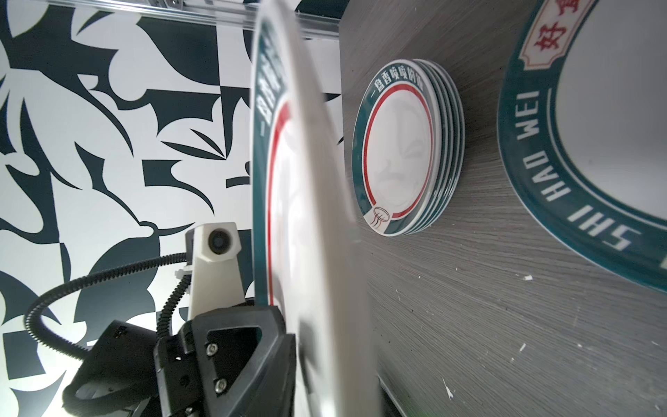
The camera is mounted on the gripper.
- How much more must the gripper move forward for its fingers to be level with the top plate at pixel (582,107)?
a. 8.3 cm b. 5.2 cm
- a
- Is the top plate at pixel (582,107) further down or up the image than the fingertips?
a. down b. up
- b
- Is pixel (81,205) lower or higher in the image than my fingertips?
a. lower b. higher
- b
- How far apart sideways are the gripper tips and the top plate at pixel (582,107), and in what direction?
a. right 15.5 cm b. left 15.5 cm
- a
